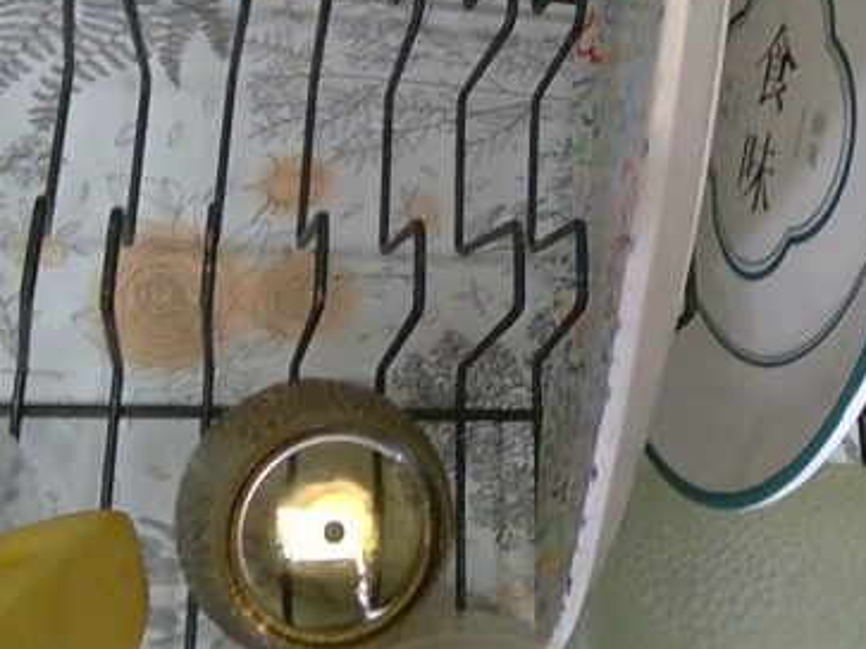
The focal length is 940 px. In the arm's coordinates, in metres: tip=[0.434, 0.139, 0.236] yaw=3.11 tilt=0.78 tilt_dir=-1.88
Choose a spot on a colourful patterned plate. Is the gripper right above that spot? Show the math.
Colourful patterned plate: pixel (652, 101)
Where the gripper would land: (371, 522)
Offset right in the picture ≈ 0.013 m
Offset up in the picture ≈ 0.044 m
Picture right, in the arm's axes = (cos(yaw), sin(yaw)) = (cos(3.11), sin(3.11)) = (-1.000, 0.032)
Picture up, in the arm's axes = (-sin(yaw), cos(yaw)) = (-0.032, -1.000)
Move = offset right · picture right + offset up · picture up = 0.013 · (-1.000, 0.032) + 0.044 · (-0.032, -1.000) = (-0.014, -0.044) m
Goal = tip + move = (0.434, 0.139) + (-0.014, -0.044) = (0.420, 0.095) m
Distance to move = √((-0.014)² + (-0.044)²) = 0.046 m
Lined up (within 0.02 m)? 0.046 ≥ 0.02, so no
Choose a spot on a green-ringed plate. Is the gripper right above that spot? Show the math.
Green-ringed plate: pixel (795, 125)
Where the gripper would land: (371, 522)
Offset right in the picture ≈ 0.104 m
Offset up in the picture ≈ 0.092 m
Picture right, in the arm's axes = (cos(yaw), sin(yaw)) = (cos(3.11), sin(3.11)) = (-1.000, 0.032)
Picture up, in the arm's axes = (-sin(yaw), cos(yaw)) = (-0.032, -1.000)
Move = offset right · picture right + offset up · picture up = 0.104 · (-1.000, 0.032) + 0.092 · (-0.032, -1.000) = (-0.107, -0.089) m
Goal = tip + move = (0.434, 0.139) + (-0.107, -0.089) = (0.327, 0.050) m
Distance to move = √((-0.107)² + (-0.089)²) = 0.139 m
Lined up (within 0.02 m)? 0.139 ≥ 0.02, so no
